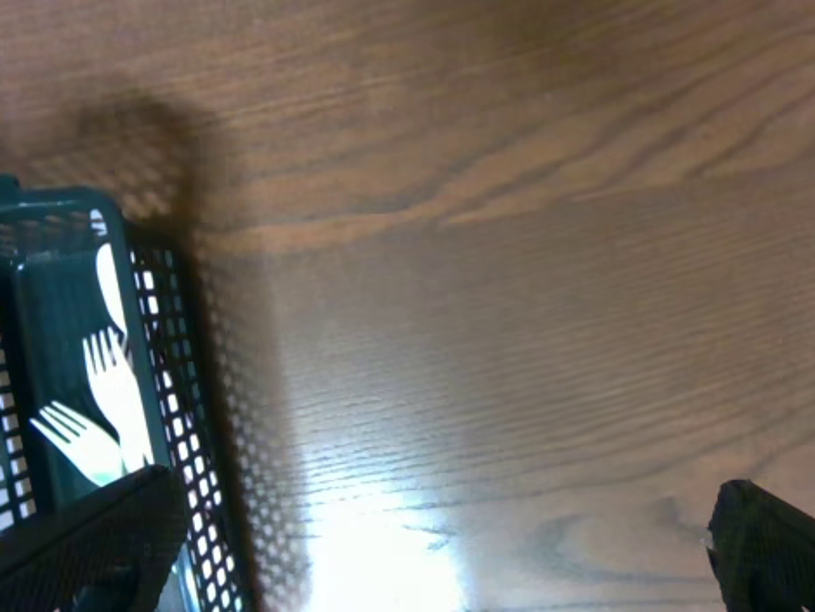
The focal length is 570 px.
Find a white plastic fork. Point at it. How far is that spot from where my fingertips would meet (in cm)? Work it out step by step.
Where the fingertips would meet: at (442, 517), depth ≈ 9.5 cm
White plastic fork: at (79, 437), depth ≈ 31.5 cm
Ahead = object depth - fingertip depth = 31.5 - 9.5 = 22.0 cm
Right of the fingertips ≈ -20.5 cm
Down from the fingertips ≈ 3.7 cm
Straight-line distance = √(ahead² + right² + down²) = √(22.0² + (-20.5)² + 3.7²) = 30.3 cm
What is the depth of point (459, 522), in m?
0.331
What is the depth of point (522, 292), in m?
0.323
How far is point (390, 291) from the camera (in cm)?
32.4
